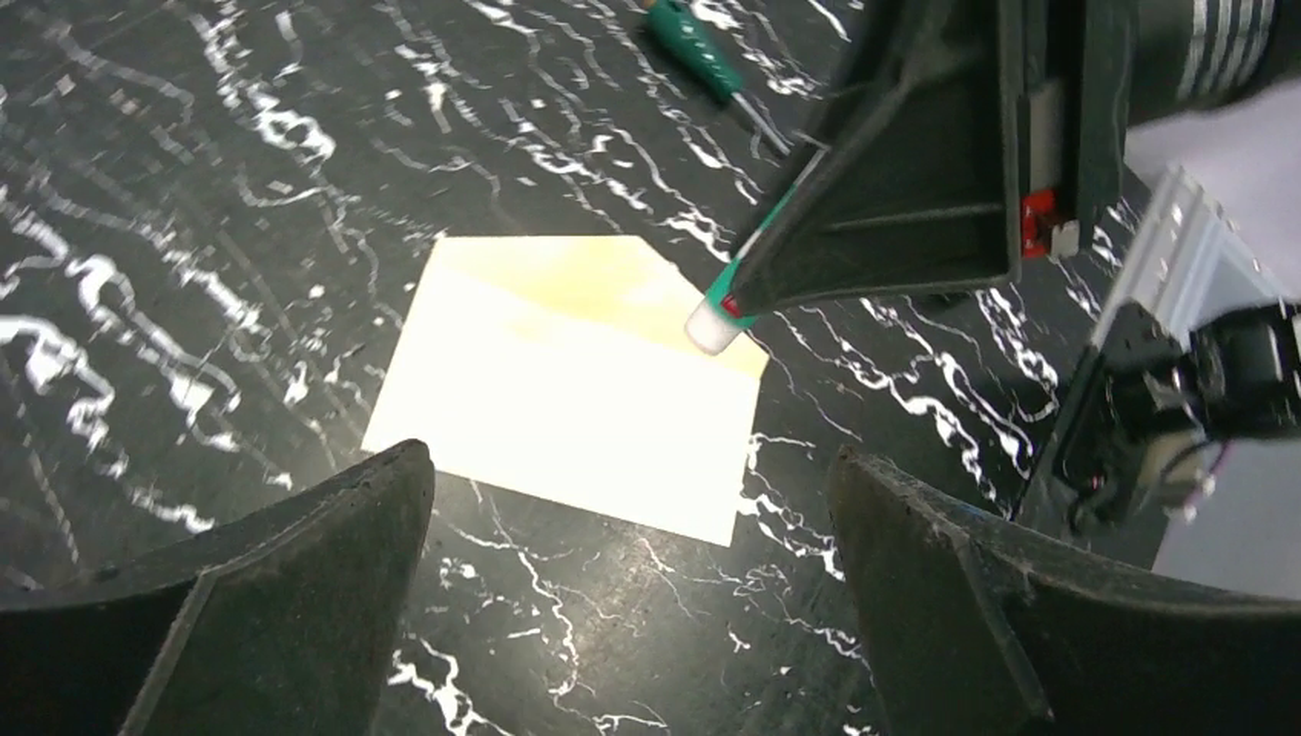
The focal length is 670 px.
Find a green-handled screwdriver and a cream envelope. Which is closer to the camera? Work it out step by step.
Green-handled screwdriver: pixel (697, 46), depth ≈ 46.7 cm
Cream envelope: pixel (566, 405), depth ≈ 39.2 cm
Compare the depths: 39.2 < 46.7
Closer to the camera: cream envelope
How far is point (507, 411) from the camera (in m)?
0.379
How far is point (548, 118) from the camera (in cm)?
43.7
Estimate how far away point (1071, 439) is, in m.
0.518
